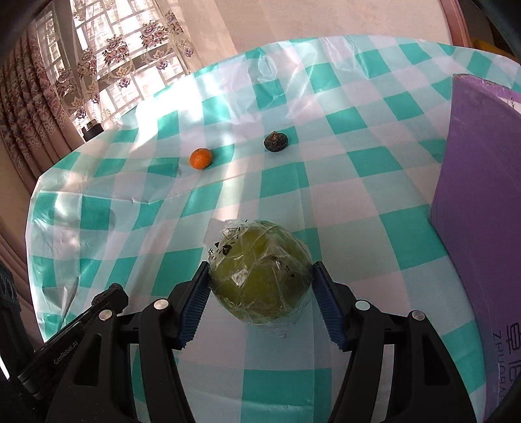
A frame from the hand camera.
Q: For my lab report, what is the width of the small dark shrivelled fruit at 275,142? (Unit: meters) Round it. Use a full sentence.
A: The physical width of the small dark shrivelled fruit at 275,142 comes out to 0.04 m.
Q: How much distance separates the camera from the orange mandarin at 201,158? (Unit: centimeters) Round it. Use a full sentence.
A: The orange mandarin at 201,158 lies at roughly 32 cm from the camera.
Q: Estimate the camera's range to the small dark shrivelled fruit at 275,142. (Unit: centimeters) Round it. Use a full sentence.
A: The distance between the lens and the small dark shrivelled fruit at 275,142 is 28 cm.
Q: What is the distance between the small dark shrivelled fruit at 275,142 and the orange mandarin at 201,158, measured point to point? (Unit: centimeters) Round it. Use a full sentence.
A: The actual distance between the small dark shrivelled fruit at 275,142 and the orange mandarin at 201,158 is close to 13 cm.
